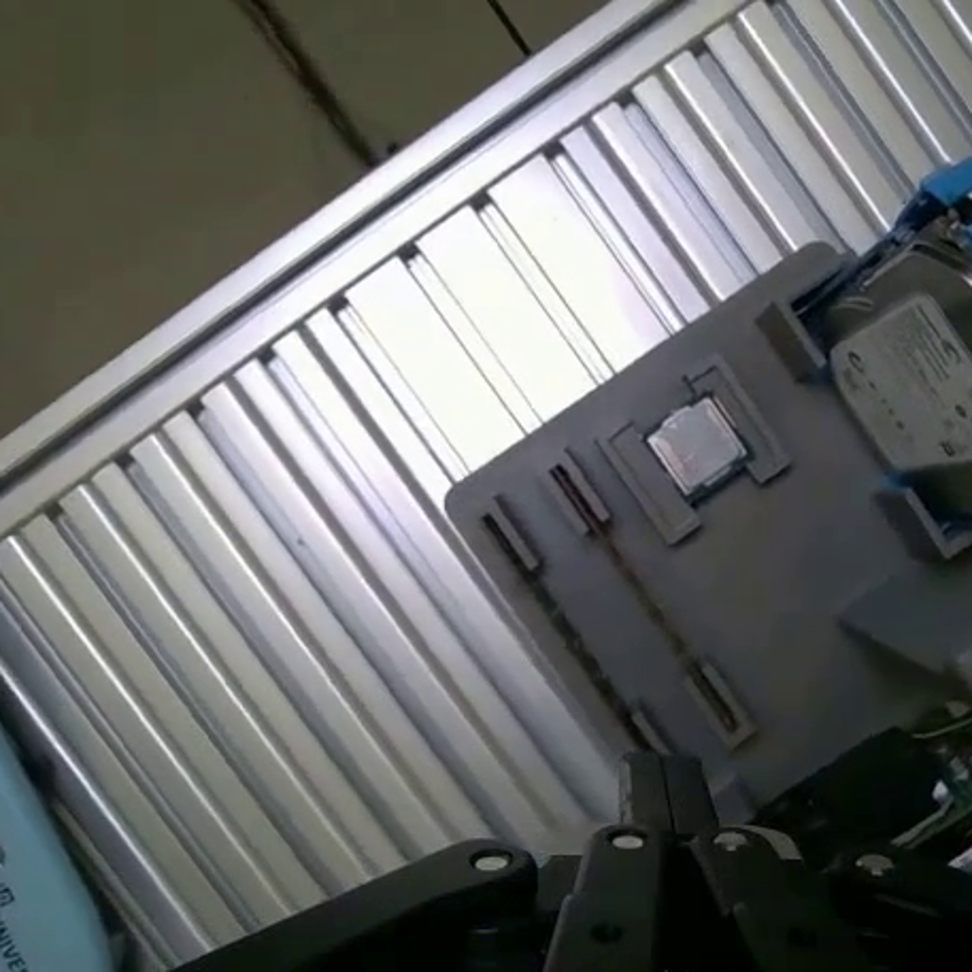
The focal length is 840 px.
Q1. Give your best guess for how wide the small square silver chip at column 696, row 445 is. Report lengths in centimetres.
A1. I'd say 3.4 centimetres.

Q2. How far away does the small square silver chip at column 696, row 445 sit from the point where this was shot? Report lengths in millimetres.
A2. 359 millimetres from the camera.

